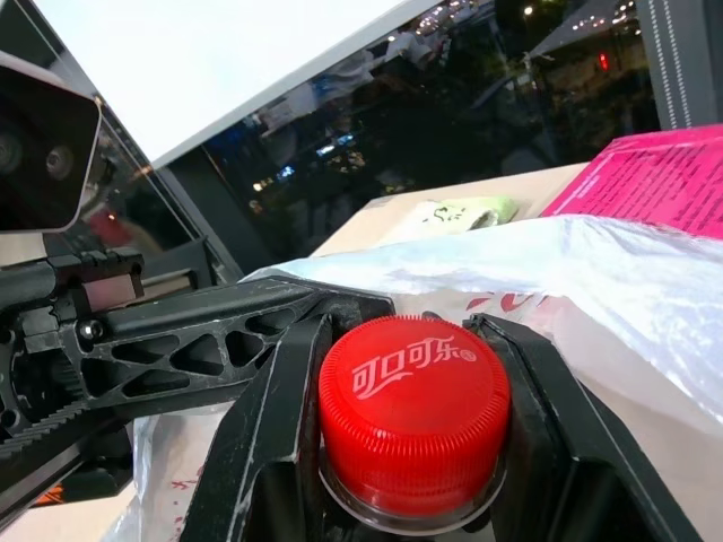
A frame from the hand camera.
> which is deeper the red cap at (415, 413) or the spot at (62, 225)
The spot at (62, 225).
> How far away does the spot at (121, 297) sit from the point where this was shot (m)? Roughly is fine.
Roughly 0.12 m.
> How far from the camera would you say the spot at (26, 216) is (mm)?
Roughly 112 mm.
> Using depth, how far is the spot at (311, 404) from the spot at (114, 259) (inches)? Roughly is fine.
Roughly 3 in.
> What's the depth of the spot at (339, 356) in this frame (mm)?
Roughly 74 mm.
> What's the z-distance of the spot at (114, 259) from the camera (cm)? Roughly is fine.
Roughly 12 cm.
